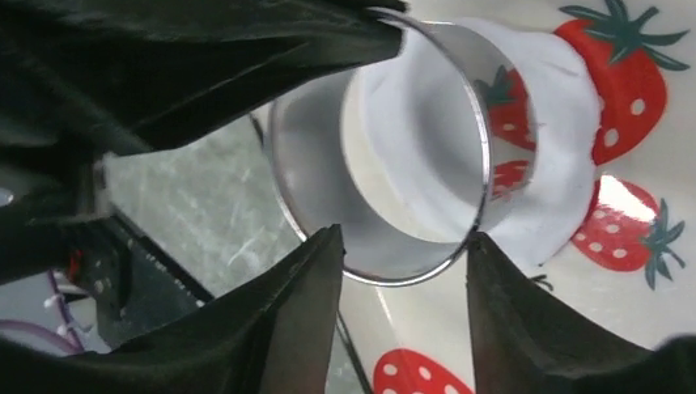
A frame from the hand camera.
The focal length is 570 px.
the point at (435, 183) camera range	22.5 cm
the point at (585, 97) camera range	17.8 cm
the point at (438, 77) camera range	21.0 cm
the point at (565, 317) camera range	8.5 cm
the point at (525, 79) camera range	19.2 cm
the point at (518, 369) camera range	6.3 cm
